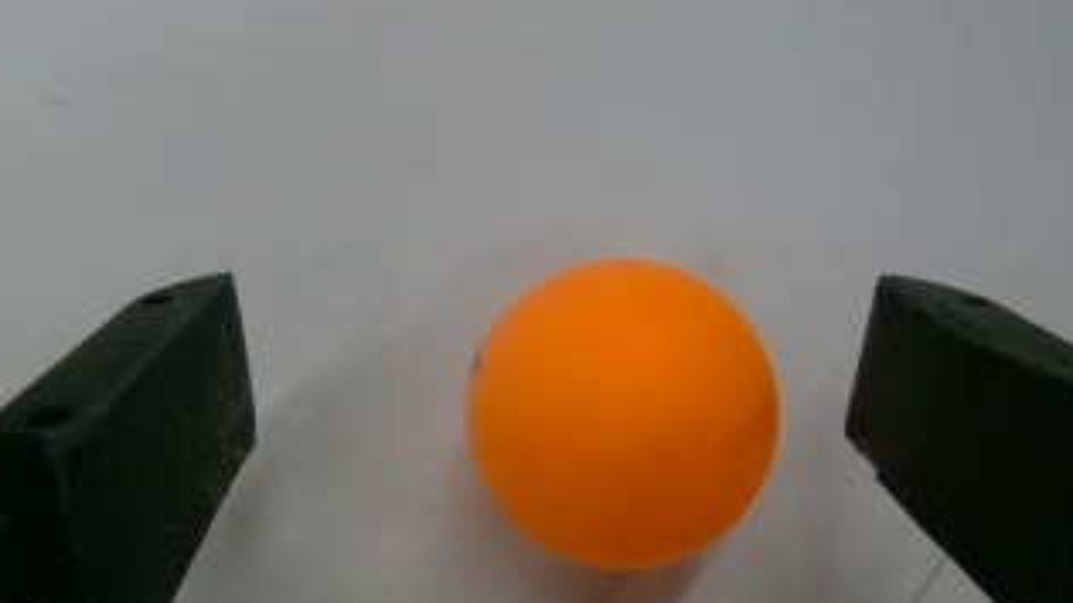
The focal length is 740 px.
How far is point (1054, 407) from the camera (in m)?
0.068
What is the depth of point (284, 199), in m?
0.126
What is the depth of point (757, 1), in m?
0.151
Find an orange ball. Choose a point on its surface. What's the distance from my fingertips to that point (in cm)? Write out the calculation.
Where the fingertips would meet: pixel (536, 346), depth ≈ 10.8 cm
Orange ball: pixel (621, 383), depth ≈ 8.0 cm
Forward = object depth - fingertip depth = 8.0 - 10.8 = -2.8 cm
Right of the fingertips ≈ 0.8 cm
Down from the fingertips ≈ 0.5 cm
Total distance = sqrt(forward^2 + right^2 + down^2) = sqrt((-2.8)^2 + 0.8^2 + 0.5^2) = 3.0 cm
